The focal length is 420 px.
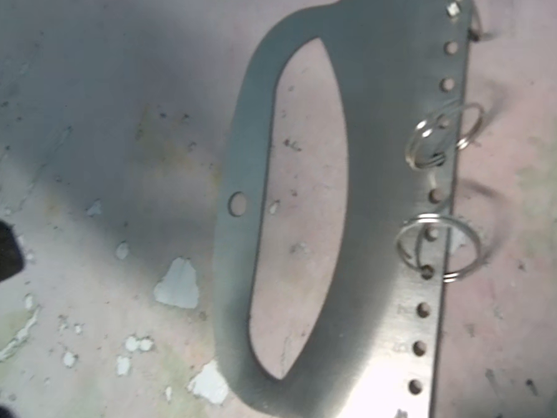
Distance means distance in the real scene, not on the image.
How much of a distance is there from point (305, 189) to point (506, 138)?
0.06 m

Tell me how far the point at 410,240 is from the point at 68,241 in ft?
0.49

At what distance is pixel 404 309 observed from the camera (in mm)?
114

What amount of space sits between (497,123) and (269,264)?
83 millimetres

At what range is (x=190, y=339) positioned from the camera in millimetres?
161

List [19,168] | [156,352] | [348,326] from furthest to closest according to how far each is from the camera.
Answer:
[19,168]
[156,352]
[348,326]

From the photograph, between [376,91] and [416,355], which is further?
[376,91]

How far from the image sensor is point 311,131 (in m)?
0.14

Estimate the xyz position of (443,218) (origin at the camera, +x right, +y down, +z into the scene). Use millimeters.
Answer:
(45, 2, 111)

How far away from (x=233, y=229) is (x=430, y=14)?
0.09 m

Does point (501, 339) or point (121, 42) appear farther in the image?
point (121, 42)

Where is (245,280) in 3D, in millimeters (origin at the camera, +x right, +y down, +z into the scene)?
(-10, 23, 150)

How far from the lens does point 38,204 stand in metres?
0.22

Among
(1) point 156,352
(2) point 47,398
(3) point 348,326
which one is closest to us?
(3) point 348,326

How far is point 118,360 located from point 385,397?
0.11 metres

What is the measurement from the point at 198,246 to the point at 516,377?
4.55 inches

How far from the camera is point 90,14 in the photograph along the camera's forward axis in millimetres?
221

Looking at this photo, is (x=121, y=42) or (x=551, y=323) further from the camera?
(x=121, y=42)

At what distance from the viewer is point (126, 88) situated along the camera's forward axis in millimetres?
201

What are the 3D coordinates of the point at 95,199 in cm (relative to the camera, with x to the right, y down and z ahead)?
(-6.8, -0.1, 20.1)

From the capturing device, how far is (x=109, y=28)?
21.3 cm

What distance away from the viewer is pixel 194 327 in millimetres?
160

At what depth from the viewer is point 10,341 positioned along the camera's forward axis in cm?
22.0
